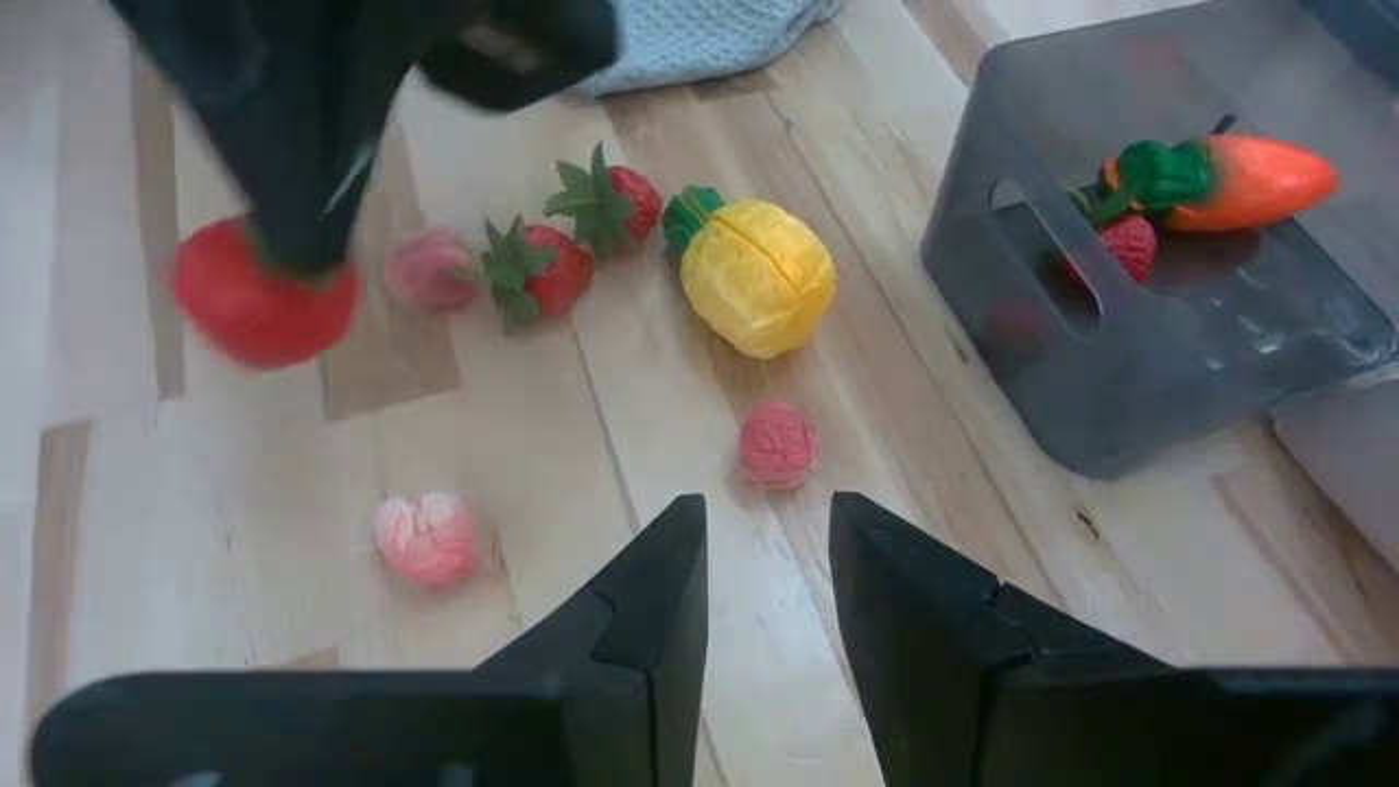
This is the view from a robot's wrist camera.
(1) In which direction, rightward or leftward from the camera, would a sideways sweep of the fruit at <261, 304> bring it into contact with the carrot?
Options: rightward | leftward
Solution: rightward
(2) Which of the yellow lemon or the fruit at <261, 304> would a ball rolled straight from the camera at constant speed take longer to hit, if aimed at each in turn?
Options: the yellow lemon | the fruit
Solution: the yellow lemon
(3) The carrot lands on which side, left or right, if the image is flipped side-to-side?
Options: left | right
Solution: left
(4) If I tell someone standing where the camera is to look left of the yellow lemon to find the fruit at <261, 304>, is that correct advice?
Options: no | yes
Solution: yes
